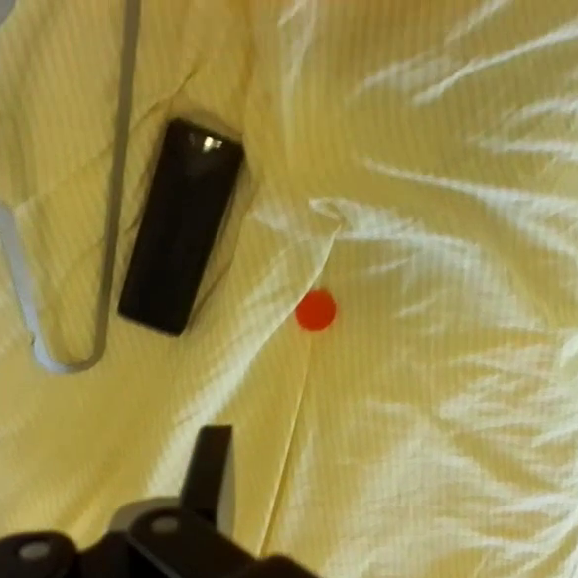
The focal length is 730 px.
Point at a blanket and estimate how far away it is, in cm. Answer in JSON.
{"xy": [452, 397], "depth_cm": 61.3}
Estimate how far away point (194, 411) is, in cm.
58.9
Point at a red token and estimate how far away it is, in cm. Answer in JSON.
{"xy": [316, 310], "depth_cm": 57.1}
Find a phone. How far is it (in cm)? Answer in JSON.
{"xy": [183, 227], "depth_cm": 52.1}
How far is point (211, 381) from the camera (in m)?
0.574
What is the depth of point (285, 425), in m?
0.621
